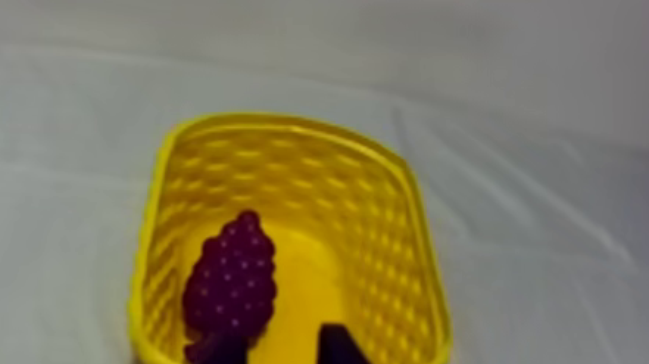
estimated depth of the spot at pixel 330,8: 566 millimeters.
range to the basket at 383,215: 413 millimeters.
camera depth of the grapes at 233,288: 355 millimeters.
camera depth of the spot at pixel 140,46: 572 millimeters.
